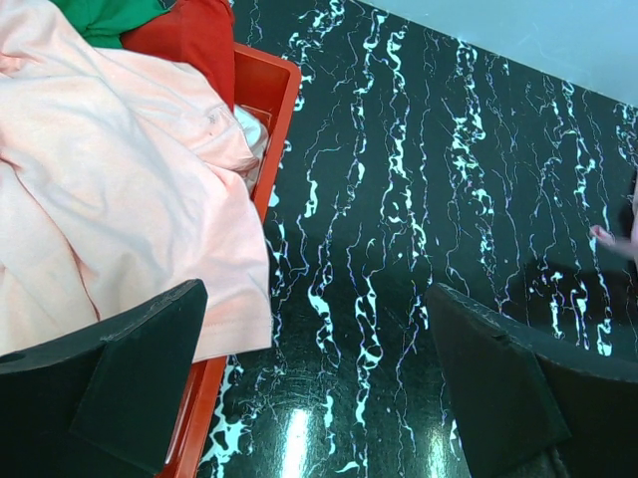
If this photo were placed immediately to the left of another photo, would the cloth near [125, 204] be closer to the join than to this photo's outer edge? no
Mirror this picture across its vertical midline: is the cloth near [125, 204] now left or right of centre? right
